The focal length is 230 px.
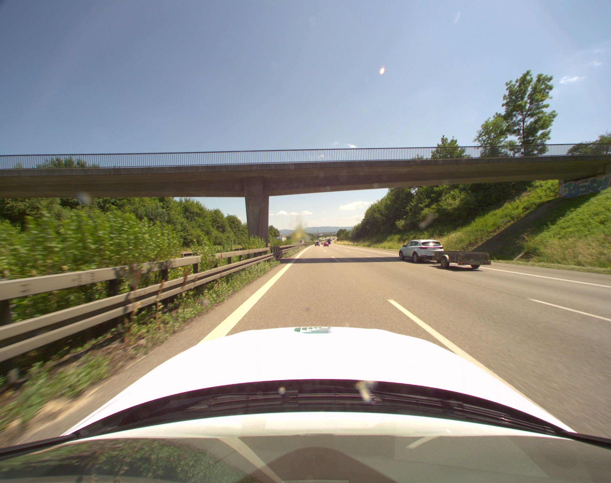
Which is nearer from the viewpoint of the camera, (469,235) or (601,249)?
(601,249)

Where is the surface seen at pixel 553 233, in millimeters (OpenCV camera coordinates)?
(18530, -479, 17369)

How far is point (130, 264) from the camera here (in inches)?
161

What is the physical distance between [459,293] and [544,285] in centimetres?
367

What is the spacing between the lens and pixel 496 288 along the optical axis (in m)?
7.25

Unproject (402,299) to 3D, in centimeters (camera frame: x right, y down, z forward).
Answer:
(243, 154, 596)

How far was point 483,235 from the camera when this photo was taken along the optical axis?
2488 centimetres

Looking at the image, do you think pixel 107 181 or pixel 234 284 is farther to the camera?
pixel 107 181

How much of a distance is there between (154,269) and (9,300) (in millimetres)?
2086

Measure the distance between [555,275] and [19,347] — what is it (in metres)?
15.1

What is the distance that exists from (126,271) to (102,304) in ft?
2.66

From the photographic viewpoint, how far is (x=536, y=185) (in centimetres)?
2836

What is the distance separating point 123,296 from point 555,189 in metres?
38.6

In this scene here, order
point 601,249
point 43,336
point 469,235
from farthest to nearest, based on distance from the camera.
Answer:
point 469,235
point 601,249
point 43,336

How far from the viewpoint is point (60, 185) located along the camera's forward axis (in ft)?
54.3

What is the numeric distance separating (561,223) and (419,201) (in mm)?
29819

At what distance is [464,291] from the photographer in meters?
6.87

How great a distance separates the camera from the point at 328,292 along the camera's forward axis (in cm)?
686

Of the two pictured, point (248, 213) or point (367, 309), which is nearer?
point (367, 309)

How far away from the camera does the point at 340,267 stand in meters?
13.7

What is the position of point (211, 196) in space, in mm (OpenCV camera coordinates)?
(-8222, -3592, 19185)

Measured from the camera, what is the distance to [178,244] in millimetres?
4790

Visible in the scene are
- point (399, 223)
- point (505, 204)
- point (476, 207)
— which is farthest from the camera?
point (399, 223)
